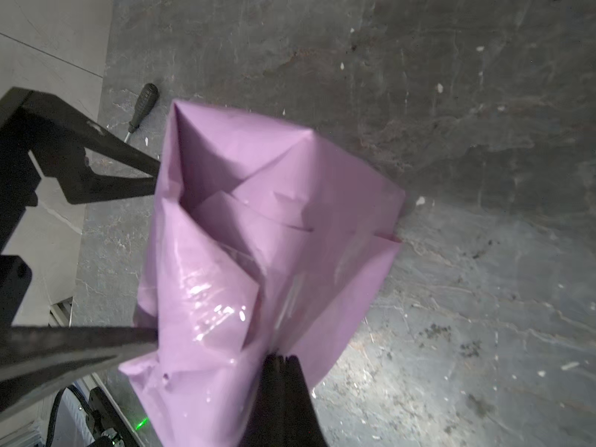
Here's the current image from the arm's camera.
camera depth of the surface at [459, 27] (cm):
16.6
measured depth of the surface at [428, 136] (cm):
17.5
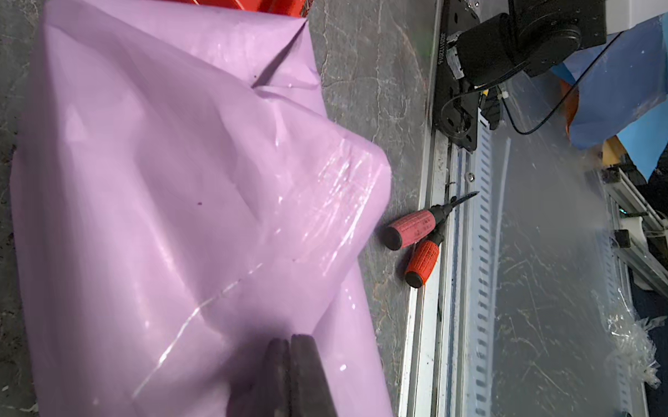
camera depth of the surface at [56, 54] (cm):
7.0
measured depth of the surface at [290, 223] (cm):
9.2
